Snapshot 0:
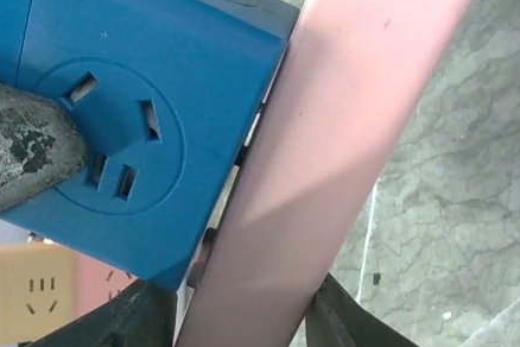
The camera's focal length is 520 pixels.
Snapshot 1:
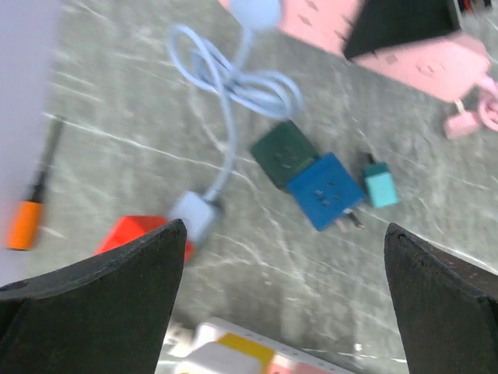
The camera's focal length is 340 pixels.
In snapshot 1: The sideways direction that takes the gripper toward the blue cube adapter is right.
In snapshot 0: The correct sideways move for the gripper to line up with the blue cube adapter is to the left.
